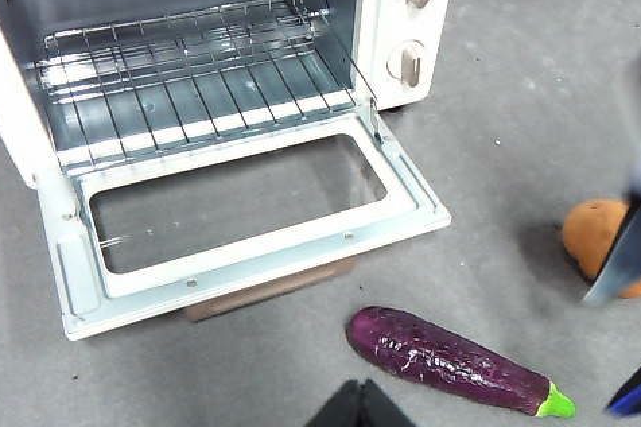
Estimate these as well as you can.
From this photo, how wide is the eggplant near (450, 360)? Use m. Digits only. 0.041
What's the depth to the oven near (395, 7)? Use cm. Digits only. 49.1
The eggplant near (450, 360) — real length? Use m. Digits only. 0.168
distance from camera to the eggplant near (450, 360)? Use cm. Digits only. 43.5
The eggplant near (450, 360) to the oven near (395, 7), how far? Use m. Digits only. 0.283
